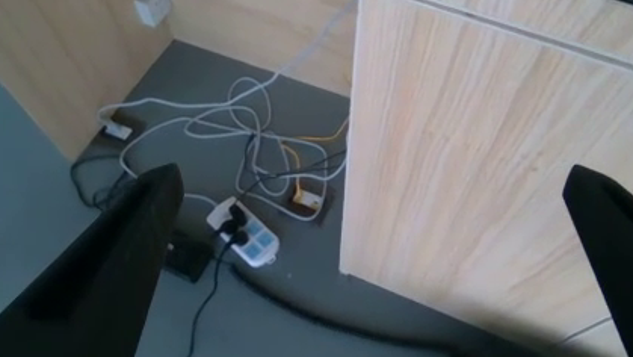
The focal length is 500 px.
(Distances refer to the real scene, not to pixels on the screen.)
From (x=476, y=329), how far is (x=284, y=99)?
66.9 centimetres

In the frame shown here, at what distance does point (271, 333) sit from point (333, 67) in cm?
59.2

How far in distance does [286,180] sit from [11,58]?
558 mm

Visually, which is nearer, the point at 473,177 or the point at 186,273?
the point at 473,177

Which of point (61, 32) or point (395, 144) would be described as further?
point (61, 32)

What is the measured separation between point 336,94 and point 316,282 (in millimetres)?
460

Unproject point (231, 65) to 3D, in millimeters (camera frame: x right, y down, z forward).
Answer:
(-203, -275, 1263)

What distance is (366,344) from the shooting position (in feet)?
3.156

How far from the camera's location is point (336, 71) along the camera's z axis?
116.3cm

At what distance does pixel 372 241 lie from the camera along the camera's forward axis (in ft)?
2.672

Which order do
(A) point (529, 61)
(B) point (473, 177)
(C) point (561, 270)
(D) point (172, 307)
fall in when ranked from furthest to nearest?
(D) point (172, 307), (C) point (561, 270), (B) point (473, 177), (A) point (529, 61)

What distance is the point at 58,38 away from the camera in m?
1.020

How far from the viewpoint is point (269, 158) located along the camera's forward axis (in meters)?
1.140

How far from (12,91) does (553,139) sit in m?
0.942

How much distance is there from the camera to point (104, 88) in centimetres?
116.3

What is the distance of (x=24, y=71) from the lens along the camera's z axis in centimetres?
98.1

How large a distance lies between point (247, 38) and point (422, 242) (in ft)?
2.271

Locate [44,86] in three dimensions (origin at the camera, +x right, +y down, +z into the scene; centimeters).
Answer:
(-53.1, -17.9, 102.9)

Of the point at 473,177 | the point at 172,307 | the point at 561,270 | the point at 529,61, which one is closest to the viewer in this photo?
the point at 529,61

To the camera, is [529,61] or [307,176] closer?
[529,61]

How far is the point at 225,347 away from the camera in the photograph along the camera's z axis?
3.176ft

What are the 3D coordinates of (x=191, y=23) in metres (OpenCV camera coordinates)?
(-0.295, -0.368, 1.236)

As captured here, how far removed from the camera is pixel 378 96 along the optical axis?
0.528 metres
